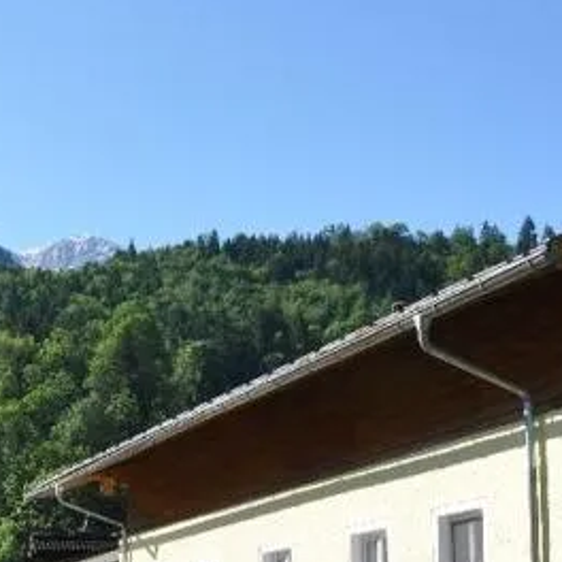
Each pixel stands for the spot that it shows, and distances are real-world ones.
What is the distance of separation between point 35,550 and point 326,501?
95.4 feet

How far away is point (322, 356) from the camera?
17384 mm

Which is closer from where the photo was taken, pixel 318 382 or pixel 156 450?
pixel 318 382

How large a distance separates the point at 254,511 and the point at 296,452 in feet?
5.37

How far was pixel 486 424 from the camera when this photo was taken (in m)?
16.1

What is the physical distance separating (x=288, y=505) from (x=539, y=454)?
19.5ft

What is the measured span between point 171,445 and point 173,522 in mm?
1267

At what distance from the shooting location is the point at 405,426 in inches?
693

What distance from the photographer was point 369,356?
723 inches

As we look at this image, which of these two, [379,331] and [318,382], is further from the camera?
[318,382]

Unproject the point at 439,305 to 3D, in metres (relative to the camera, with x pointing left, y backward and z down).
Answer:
(-1.57, -14.83, 0.24)

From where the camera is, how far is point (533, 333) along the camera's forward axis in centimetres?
1547

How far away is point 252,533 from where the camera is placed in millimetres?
21397

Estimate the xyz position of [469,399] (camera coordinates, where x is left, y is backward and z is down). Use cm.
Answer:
(-208, -1641, 130)

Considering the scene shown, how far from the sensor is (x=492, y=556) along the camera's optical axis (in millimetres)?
15823

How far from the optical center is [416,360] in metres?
17.4

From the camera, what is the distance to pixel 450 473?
16.7 metres

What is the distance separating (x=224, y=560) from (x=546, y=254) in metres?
10.4

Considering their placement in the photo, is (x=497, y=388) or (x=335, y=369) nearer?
(x=497, y=388)

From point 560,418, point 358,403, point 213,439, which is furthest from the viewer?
point 213,439

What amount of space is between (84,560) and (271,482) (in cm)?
1631

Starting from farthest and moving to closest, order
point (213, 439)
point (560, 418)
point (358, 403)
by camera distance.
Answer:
point (213, 439)
point (358, 403)
point (560, 418)

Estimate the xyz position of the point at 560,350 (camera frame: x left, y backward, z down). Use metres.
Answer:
(-2.84, -15.05, 0.69)
